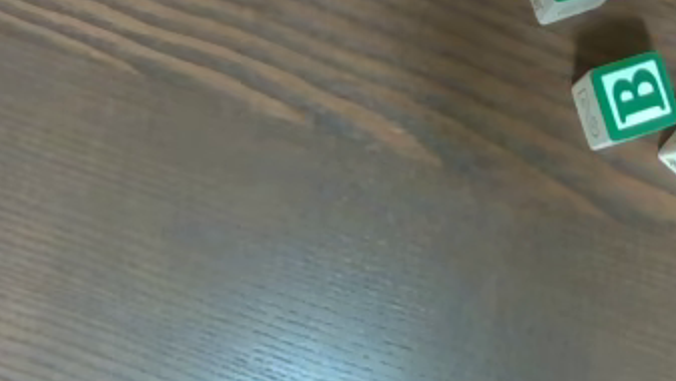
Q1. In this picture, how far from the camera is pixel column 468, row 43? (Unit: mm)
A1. 280 mm

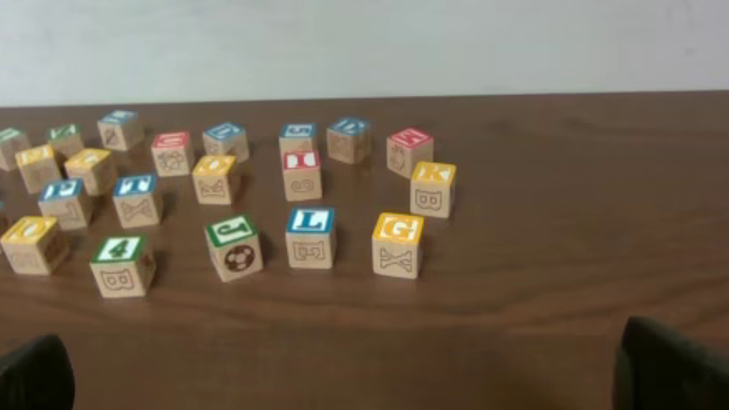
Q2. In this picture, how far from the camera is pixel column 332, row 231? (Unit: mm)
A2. 363 mm

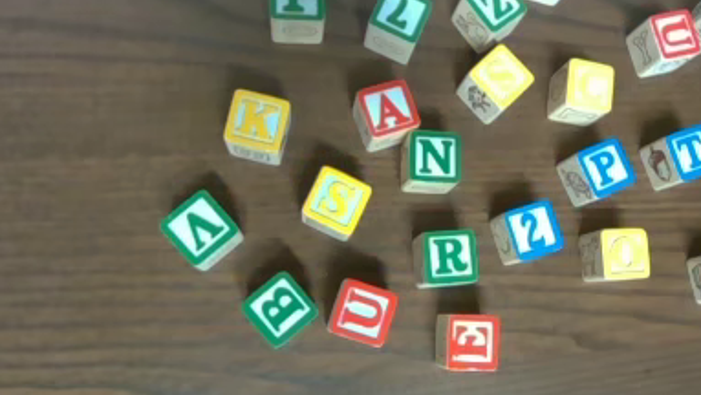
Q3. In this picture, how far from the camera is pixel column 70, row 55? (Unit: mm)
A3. 361 mm

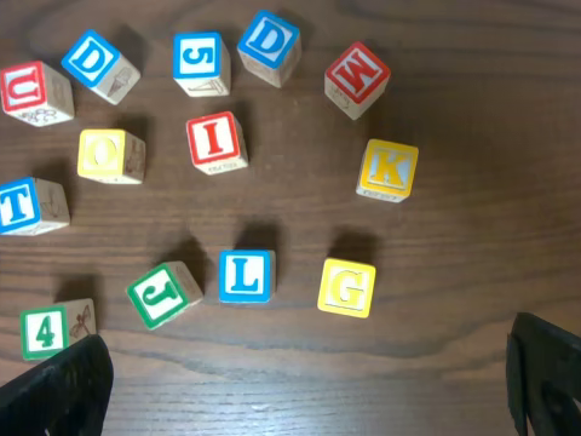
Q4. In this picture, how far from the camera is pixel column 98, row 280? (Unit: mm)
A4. 272 mm

